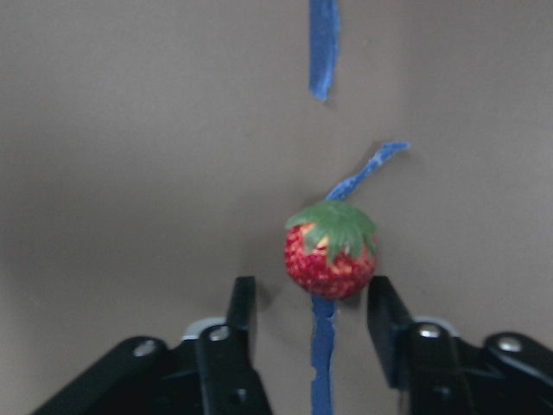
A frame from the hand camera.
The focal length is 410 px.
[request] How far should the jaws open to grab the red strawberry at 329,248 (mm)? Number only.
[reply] 29
